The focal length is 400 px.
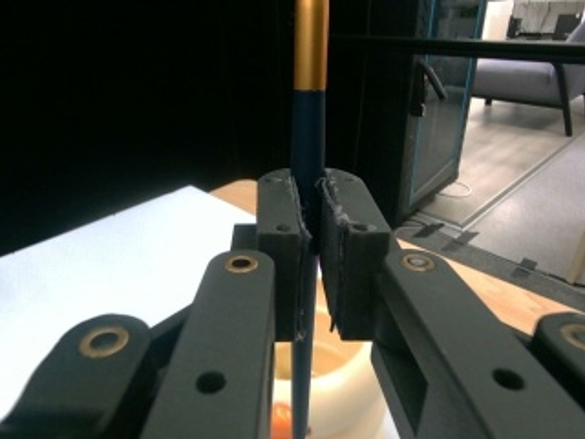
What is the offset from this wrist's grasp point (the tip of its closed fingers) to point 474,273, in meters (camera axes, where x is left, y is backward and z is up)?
(-0.186, -0.312, -0.051)

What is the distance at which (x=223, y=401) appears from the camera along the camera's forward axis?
4.6 cm

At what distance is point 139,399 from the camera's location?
54 mm

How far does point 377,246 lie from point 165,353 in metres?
0.04

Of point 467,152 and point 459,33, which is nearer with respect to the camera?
point 459,33

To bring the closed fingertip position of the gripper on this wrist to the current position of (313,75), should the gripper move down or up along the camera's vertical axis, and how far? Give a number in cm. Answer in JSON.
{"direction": "up", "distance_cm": 3.7}

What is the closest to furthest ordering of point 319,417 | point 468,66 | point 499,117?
point 319,417
point 468,66
point 499,117

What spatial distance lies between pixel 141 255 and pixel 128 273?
3.3cm

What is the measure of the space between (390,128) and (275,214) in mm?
1475

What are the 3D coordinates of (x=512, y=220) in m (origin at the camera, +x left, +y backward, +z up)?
(-1.010, -1.838, -0.004)

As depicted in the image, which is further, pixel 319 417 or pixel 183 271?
pixel 183 271

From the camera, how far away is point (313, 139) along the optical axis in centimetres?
9.2

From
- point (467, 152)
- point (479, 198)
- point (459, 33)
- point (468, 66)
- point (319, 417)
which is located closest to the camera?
point (319, 417)

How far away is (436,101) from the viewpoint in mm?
1656

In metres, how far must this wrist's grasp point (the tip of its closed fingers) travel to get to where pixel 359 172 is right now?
1.52

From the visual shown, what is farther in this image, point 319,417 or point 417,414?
point 319,417

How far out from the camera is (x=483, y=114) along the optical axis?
3366mm

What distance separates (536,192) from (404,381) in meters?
2.35

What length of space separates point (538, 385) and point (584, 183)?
2574 mm

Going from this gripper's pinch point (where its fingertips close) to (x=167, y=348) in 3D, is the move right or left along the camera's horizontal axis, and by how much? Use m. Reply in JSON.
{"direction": "left", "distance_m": 0.028}

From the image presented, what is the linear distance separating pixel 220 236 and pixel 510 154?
2.57 meters

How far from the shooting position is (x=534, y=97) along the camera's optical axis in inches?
111.12

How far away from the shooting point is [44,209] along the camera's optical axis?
80.6 centimetres

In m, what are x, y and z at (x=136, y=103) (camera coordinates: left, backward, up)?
(0.363, -0.910, 0.269)

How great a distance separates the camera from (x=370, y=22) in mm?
1313

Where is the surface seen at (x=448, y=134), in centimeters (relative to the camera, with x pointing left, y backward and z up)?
(-74.6, -191.2, 40.7)

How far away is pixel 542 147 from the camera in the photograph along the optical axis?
8.549 ft
